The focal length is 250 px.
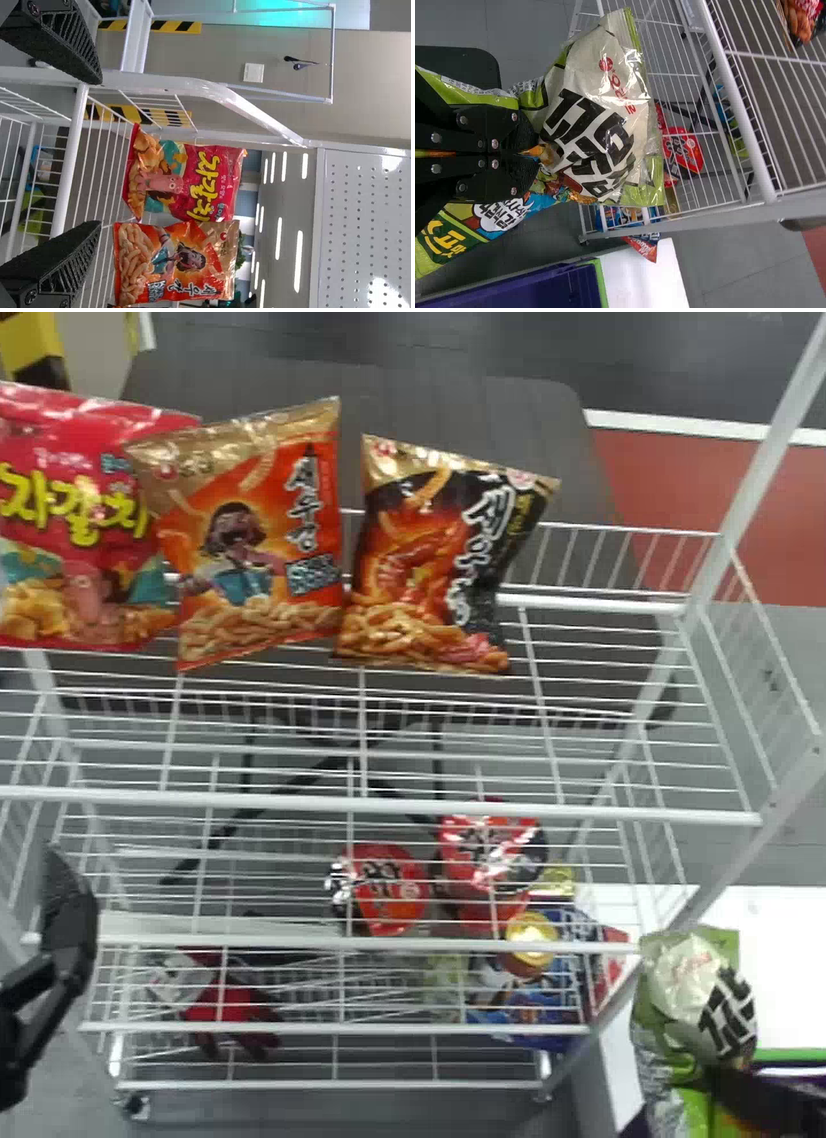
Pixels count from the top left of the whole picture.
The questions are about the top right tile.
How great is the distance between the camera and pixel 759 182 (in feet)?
0.806

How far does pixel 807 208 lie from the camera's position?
0.656ft

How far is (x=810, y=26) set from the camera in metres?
0.333

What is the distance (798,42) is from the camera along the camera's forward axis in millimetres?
347

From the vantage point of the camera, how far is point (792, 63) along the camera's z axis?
1.114 ft

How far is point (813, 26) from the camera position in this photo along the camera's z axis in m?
0.333

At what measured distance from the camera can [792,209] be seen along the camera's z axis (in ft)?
0.692

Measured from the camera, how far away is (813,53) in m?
0.357
